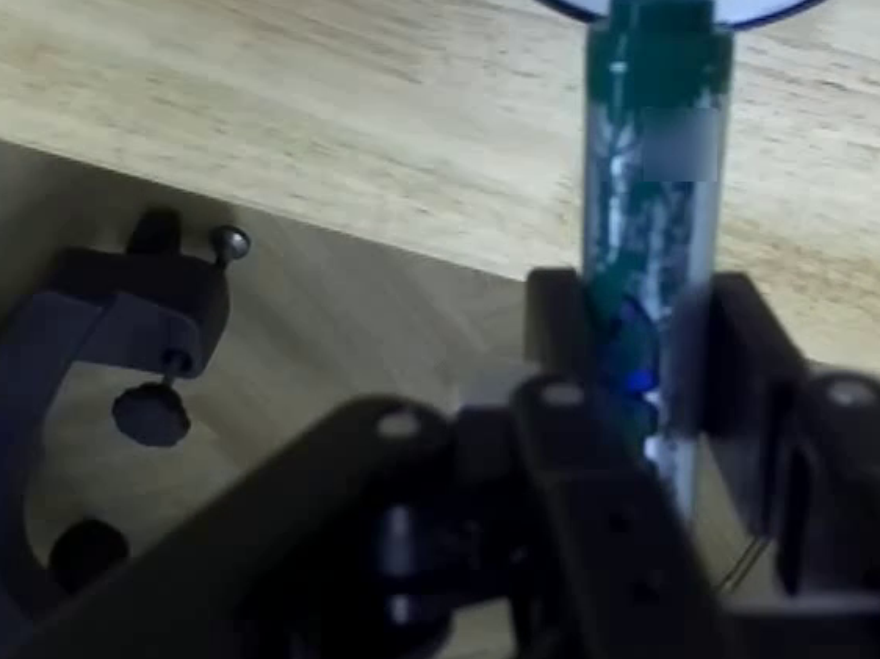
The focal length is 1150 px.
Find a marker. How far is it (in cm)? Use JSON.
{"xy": [649, 215], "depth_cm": 15.2}
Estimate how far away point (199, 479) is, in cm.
173.1
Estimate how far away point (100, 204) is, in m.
1.367
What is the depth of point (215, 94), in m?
0.365
